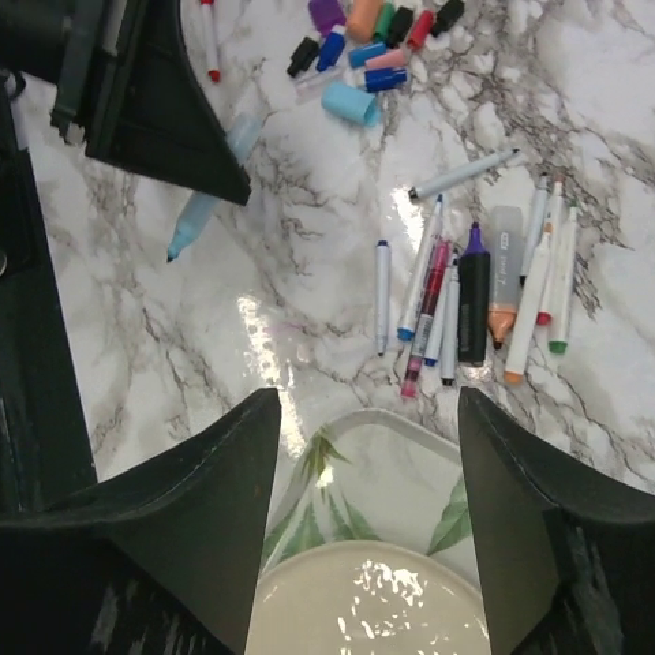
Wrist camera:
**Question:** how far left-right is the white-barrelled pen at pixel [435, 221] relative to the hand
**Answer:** 4.2cm right.

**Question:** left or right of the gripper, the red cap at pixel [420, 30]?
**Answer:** Right.

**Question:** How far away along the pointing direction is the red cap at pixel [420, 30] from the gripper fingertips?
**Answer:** 37.4cm.

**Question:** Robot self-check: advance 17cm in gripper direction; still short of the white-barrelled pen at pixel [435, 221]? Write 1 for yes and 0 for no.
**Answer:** 1

